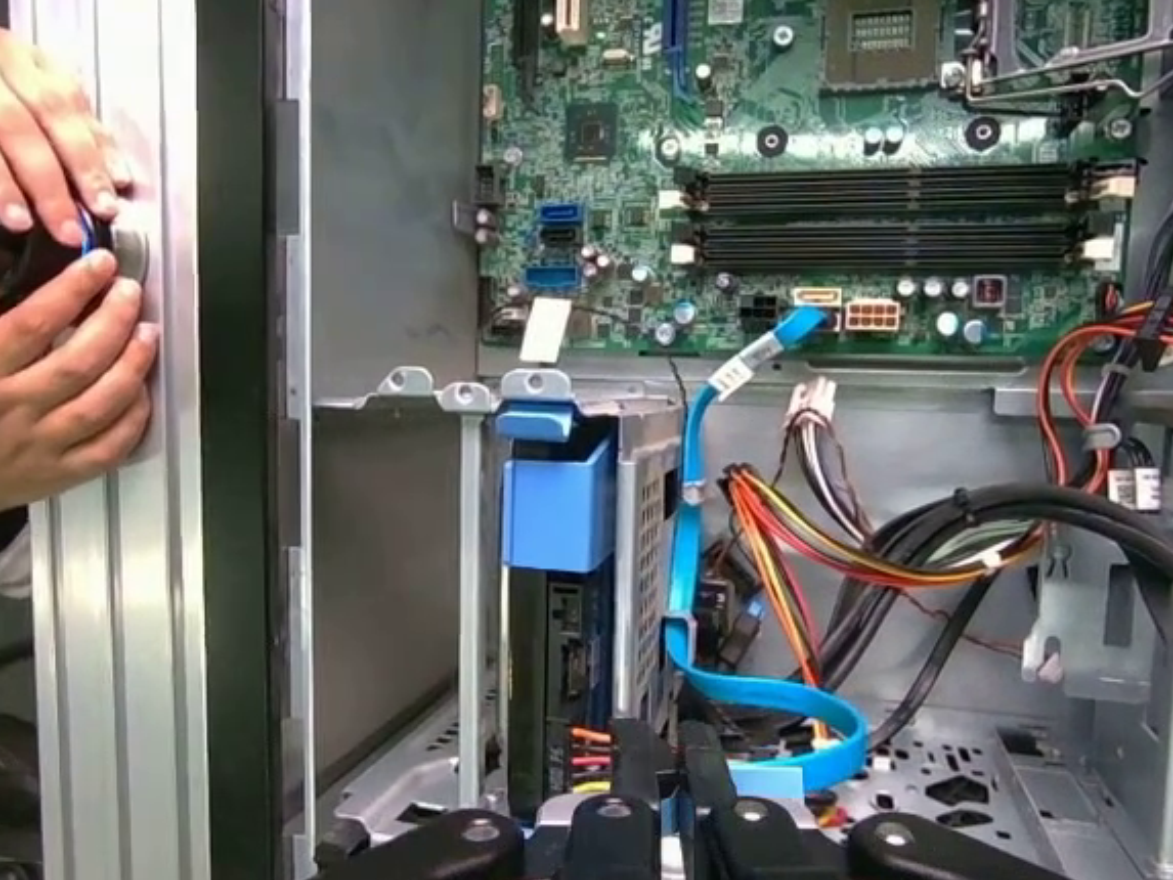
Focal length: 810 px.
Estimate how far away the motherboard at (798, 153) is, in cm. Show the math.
Actual size ≈ 24.2 cm
Edge pixels: (484, 153), (1133, 153)
Size in the image = 1133 − 484 = 649 px
Depth = focal length × actual size / size in the image = 810 × 24.2 / 649 = 30.2 cm
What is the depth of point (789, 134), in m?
0.307
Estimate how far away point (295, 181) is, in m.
0.193
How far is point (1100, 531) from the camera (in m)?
0.223
